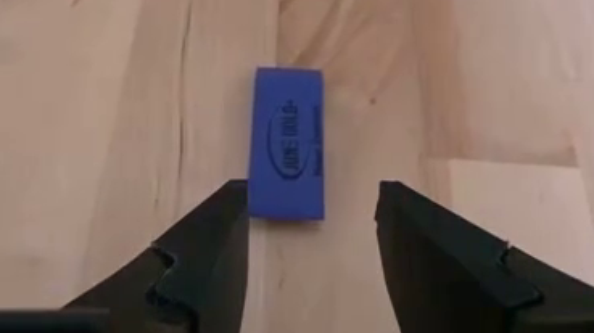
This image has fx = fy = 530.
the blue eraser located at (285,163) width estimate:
1.9 cm
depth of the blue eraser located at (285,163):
14.3 cm
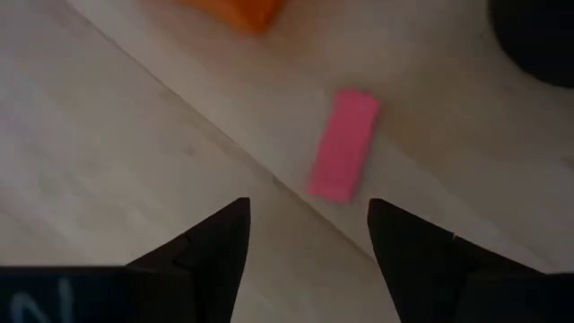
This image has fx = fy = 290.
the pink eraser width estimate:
2.2 cm
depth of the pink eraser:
13.8 cm
